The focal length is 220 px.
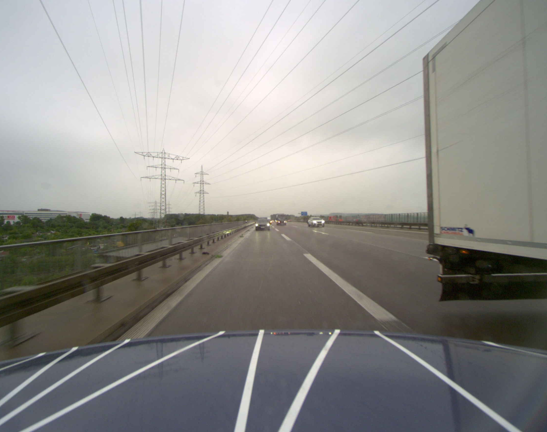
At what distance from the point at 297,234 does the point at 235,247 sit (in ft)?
38.8

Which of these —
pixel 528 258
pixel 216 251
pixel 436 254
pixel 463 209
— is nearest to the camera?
pixel 528 258

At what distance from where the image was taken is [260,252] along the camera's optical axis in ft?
35.4

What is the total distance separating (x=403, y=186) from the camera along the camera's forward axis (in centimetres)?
406

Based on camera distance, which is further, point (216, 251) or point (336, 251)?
point (336, 251)

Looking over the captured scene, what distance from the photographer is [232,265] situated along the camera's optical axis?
7.86 metres

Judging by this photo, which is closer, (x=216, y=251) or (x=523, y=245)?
(x=523, y=245)

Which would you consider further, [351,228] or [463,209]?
[351,228]

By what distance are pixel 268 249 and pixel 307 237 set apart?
843 cm

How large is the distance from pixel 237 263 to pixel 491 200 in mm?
7052

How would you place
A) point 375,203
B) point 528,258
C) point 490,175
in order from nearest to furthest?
point 528,258, point 490,175, point 375,203

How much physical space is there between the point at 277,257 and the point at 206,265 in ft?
10.9

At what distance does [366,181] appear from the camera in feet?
17.3

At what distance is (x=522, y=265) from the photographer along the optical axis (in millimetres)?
2280

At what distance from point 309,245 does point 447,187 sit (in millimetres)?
10625

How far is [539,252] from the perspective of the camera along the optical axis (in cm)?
216

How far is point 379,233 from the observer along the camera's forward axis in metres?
4.94

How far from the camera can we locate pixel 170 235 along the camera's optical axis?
900 cm

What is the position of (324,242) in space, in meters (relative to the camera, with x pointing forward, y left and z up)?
(15.29, -3.39, -1.79)

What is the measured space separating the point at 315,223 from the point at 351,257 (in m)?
27.6

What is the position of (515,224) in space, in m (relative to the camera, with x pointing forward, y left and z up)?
(2.37, -2.40, -0.09)

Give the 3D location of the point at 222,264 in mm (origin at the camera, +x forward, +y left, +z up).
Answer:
(8033, 1913, -1788)

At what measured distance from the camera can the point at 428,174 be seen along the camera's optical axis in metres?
3.47
